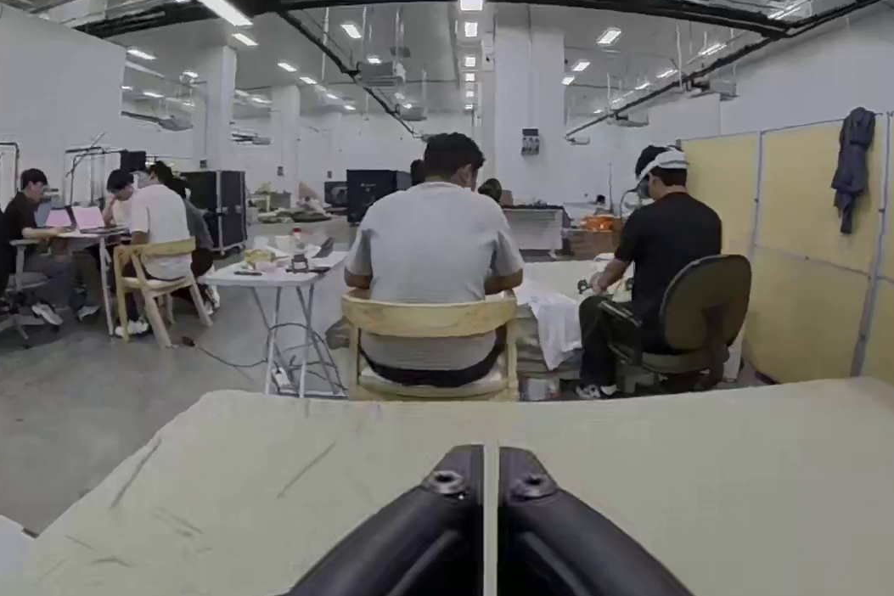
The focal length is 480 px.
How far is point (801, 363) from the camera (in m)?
2.00
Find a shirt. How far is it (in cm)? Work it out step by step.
Location: (671, 233)
Edge pixels: (632, 281), (702, 203)
Apparent size = √((702 - 632)² + (281 - 203)²) = 105 px
Actual size ≈ 41.4 cm
Distance = focal length · actual size / apparent size = 480 · 41.4 / 105 = 189.3 cm
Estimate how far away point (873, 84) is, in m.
5.38
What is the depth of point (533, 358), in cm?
222.0
